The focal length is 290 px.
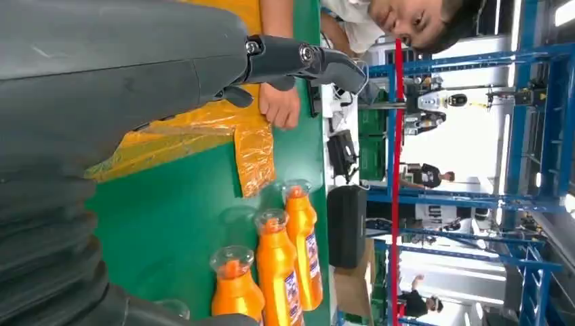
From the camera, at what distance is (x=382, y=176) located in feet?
8.04
